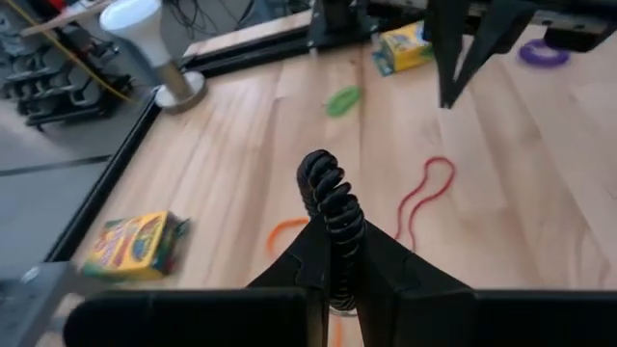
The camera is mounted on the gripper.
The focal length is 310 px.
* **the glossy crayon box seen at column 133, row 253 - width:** 4 inches.
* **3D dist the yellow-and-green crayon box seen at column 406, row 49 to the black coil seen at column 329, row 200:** 16 inches.
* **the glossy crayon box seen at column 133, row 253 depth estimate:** 14 inches.
